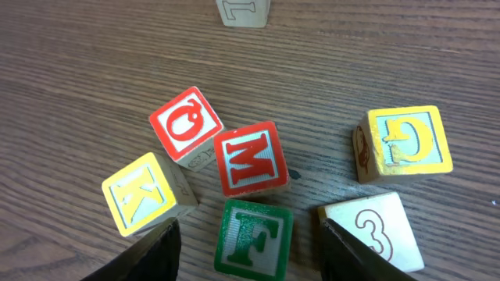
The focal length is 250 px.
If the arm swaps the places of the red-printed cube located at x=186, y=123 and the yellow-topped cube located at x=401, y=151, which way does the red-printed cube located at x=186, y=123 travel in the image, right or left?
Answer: Right.
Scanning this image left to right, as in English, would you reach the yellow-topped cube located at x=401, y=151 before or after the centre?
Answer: After.
